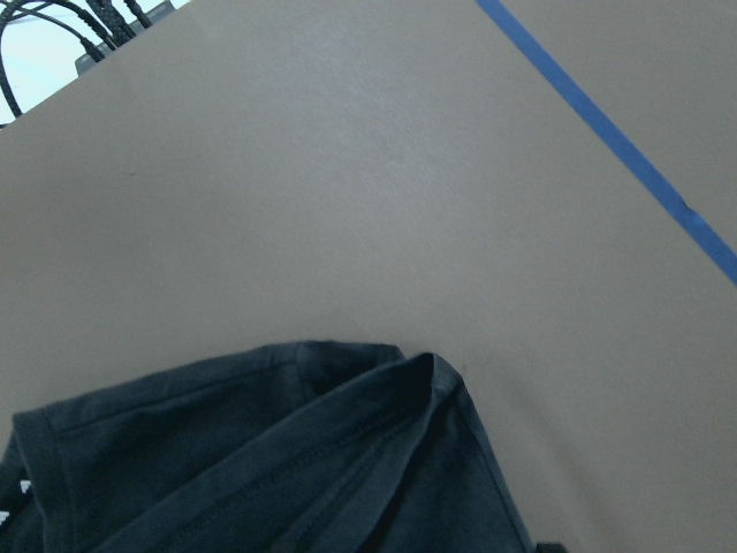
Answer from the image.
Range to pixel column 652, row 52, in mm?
approximately 273 mm
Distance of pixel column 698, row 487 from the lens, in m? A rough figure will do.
approximately 0.22 m
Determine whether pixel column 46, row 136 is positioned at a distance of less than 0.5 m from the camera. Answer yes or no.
yes
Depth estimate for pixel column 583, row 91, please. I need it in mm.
approximately 274 mm
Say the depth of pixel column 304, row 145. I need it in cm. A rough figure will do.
approximately 29 cm
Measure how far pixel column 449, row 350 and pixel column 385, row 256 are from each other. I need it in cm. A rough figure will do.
approximately 6 cm
